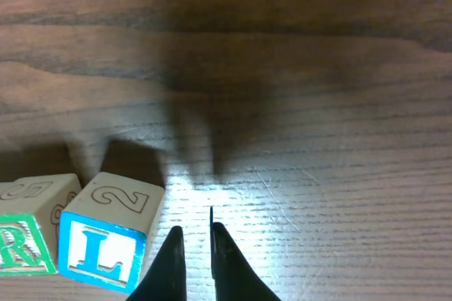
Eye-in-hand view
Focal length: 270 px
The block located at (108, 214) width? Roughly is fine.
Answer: 1 in
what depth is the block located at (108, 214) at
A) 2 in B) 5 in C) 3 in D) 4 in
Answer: D) 4 in
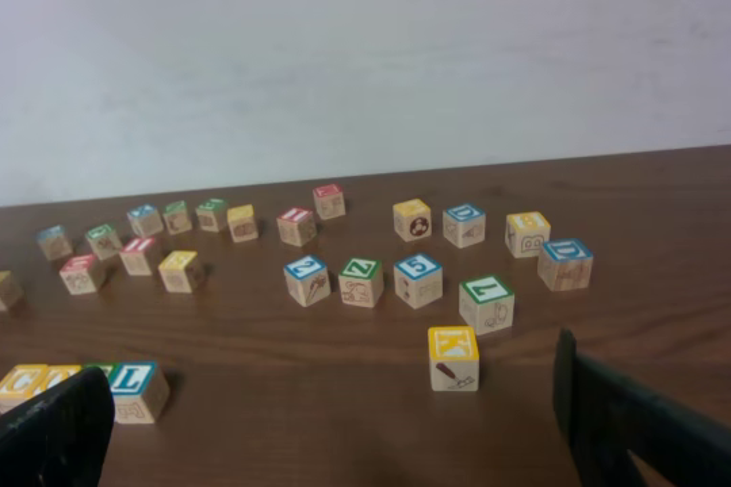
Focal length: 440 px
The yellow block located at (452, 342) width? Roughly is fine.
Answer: 1 in
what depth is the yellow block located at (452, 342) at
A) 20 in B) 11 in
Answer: B) 11 in
